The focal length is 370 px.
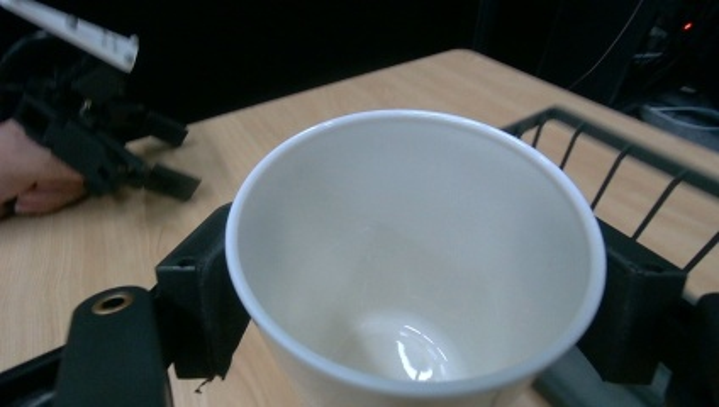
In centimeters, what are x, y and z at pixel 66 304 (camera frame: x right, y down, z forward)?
(-19.6, 6.8, 24.5)

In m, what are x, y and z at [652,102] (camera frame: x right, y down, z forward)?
(1.314, -0.451, 1.639)

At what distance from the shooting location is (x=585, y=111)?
16.85 inches

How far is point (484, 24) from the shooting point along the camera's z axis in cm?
137.0

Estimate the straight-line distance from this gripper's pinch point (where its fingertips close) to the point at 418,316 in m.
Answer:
0.042

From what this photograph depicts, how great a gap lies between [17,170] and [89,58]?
9.9 centimetres

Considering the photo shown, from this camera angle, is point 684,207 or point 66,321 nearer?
point 66,321

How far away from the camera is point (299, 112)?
0.434 m

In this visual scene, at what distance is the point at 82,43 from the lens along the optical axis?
249 millimetres

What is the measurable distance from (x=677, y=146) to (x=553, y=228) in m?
0.412

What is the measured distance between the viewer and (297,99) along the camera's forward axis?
461 mm

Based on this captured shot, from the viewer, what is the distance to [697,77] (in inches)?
60.74

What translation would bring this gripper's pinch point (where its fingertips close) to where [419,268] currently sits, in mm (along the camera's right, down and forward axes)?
(11, 15, 9)

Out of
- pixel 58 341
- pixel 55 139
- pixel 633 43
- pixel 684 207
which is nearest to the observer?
pixel 58 341

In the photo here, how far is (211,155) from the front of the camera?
375 millimetres

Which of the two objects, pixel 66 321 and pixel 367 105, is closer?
pixel 66 321

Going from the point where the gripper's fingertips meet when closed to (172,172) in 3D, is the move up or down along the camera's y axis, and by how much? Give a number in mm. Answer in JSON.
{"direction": "up", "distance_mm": 32}

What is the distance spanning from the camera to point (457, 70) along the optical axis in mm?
521

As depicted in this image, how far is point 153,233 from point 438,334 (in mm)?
255

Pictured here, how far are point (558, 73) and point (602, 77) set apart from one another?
0.480 feet

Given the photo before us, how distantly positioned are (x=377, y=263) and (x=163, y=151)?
1.115ft

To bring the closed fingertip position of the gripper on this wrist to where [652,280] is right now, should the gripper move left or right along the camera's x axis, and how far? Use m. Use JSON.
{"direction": "right", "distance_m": 0.042}

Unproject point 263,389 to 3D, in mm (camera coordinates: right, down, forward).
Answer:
(-52, 103, 202)

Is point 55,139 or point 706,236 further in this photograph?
point 706,236

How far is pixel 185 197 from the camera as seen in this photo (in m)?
0.312

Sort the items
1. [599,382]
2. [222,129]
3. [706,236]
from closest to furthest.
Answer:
[599,382]
[706,236]
[222,129]

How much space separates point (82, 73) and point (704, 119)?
210.0cm
